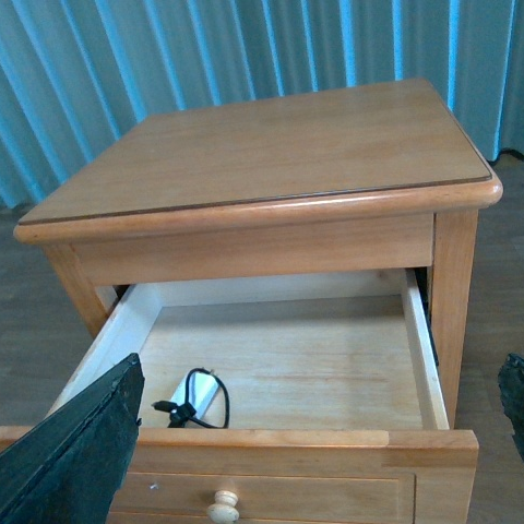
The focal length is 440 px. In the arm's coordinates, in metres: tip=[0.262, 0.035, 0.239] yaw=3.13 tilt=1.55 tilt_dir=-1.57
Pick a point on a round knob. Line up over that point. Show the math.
Round knob: at (223, 508)
Where the gripper would land: below the image
Offset right in the image ≈ -0.094 m
Offset up in the image ≈ 0.109 m
Image right, in the arm's axes = (cos(yaw), sin(yaw)) = (cos(3.13), sin(3.13)) = (-1.000, 0.012)
Image up, in the arm's axes = (-sin(yaw), cos(yaw)) = (-0.012, -1.000)
Move = offset right · image right + offset up · image up = -0.094 · (-1.000, 0.012) + 0.109 · (-0.012, -1.000) = (0.093, -0.110) m
New position = tip + move = (0.262, 0.035) + (0.093, -0.110) = (0.355, -0.075) m
Distance to move = √(0.093² + (-0.110)²) = 0.144 m
Lined up before the move (within 0.02 m)? 0.144 ≥ 0.02, so no
